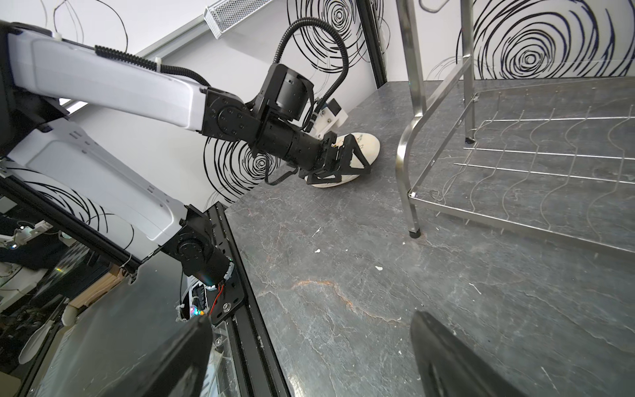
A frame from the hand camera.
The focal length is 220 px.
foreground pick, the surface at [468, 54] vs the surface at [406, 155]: The surface at [406, 155]
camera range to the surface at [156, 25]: 20.4 in
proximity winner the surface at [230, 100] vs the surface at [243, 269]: The surface at [230, 100]
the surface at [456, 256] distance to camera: 11.7 in
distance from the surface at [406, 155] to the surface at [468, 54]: 8.2 in
